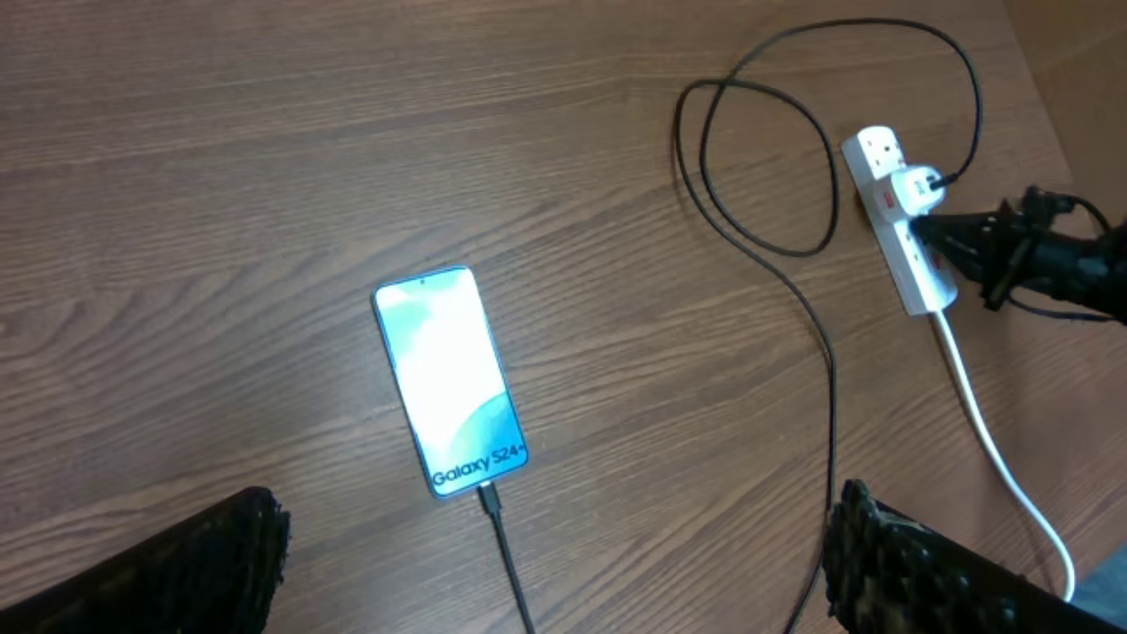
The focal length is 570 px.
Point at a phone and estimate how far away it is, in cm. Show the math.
Position in the image: (441, 344)
Edge pixels: (419, 277), (482, 481)
Apparent size = √((482 − 419)² + (481 − 277)²) = 214 px
Physical size ≈ 15.5 cm
Depth = focal length × physical size ÷ apparent size = 570 × 15.5 ÷ 214 = 41.3 cm
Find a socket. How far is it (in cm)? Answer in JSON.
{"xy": [874, 157], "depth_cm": 60.3}
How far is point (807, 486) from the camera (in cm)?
52.6
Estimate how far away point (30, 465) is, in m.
0.329
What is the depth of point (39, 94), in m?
0.365
